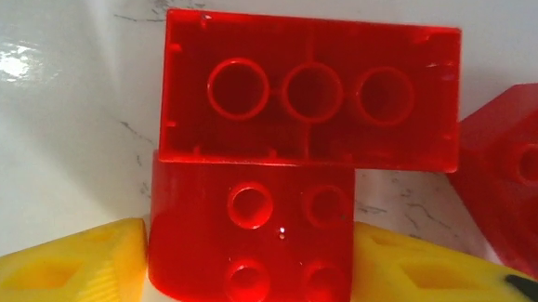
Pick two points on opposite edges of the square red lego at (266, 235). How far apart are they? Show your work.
Real size ≈ 4.4 cm
Endpoints: (150, 228), (352, 241)
Size in pixels = √((352 - 150)² + (241 - 228)²) = 202 px
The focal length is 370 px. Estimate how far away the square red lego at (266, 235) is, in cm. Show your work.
Depth = focal length · real size / size in pixels = 370 · 4.4 / 202 = 8.1 cm
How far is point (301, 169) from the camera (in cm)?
7.7
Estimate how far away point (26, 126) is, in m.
0.095
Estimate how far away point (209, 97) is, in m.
0.072
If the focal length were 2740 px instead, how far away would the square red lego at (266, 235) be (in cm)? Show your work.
Depth = focal length · real size / size in pixels = 2740 · 4.4 / 202 = 59.7 cm
